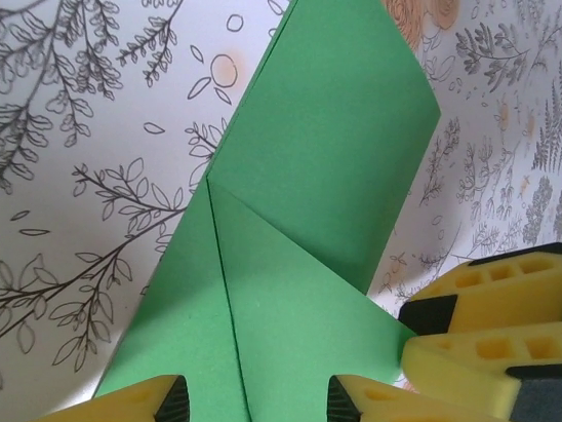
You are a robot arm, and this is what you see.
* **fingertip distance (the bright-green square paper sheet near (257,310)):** 41 millimeters
